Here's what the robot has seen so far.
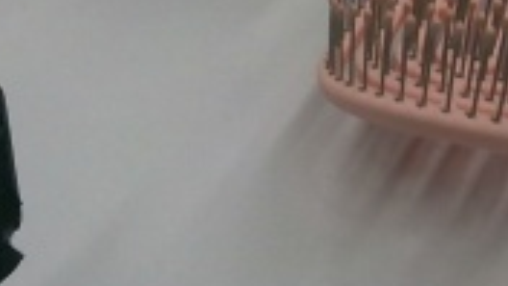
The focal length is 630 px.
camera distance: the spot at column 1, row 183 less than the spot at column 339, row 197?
yes
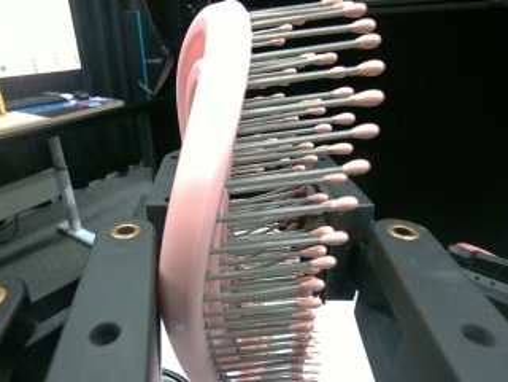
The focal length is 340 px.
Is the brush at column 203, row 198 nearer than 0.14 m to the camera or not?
yes
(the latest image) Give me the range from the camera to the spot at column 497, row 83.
approximately 0.908 m
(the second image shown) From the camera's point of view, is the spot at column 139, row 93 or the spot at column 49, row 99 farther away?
the spot at column 139, row 93
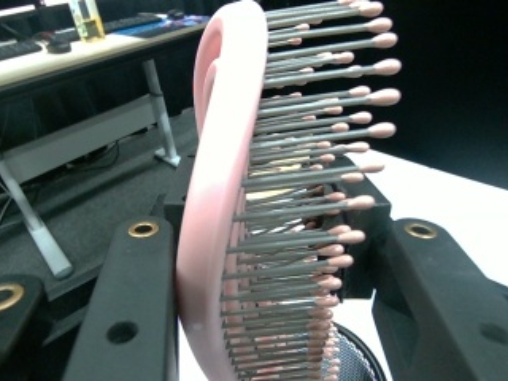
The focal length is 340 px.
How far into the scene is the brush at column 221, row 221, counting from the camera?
approximately 0.067 m
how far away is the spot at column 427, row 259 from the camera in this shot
approximately 0.070 m
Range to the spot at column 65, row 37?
approximately 1.181 m
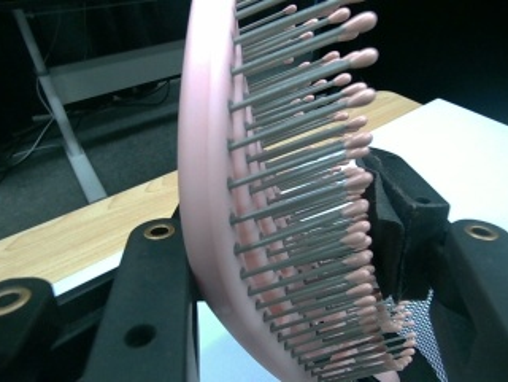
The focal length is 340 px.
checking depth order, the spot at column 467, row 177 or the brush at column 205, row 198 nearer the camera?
the brush at column 205, row 198
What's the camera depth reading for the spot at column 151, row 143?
approximately 1.611 m
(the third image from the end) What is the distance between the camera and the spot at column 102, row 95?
approximately 2.196 m
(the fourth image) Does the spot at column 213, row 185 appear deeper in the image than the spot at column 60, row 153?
no
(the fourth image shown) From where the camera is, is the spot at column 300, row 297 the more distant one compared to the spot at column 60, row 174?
no
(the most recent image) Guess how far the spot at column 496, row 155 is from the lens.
approximately 0.392 m
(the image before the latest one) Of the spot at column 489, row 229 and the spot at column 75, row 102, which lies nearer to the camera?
the spot at column 489, row 229
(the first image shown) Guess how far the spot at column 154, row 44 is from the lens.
approximately 0.227 m
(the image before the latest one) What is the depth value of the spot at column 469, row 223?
approximately 0.415 m
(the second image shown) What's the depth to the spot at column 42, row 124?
approximately 1.019 m
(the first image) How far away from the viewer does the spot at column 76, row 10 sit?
approximately 0.249 m
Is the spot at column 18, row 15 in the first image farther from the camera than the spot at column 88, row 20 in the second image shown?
no
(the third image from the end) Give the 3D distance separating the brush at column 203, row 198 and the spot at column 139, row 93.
approximately 2.568 m
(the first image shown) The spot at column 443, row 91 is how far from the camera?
approximately 0.144 m
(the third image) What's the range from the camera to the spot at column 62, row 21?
approximately 1.355 m
